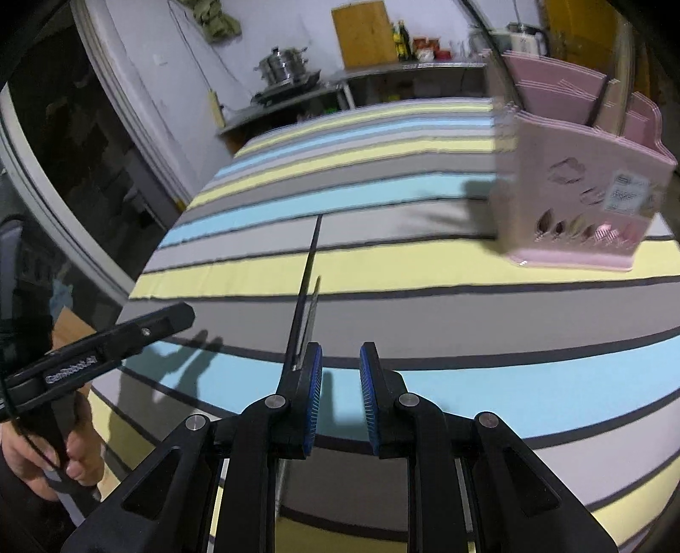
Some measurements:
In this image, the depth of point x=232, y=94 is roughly 1.218 m.
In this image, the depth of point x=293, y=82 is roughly 0.985 m.
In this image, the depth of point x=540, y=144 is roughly 0.090 m.
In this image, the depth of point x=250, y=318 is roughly 0.209 m.
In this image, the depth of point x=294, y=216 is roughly 0.280 m.
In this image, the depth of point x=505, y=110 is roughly 0.102 m.
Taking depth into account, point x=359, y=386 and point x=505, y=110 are 0.188 m apart.
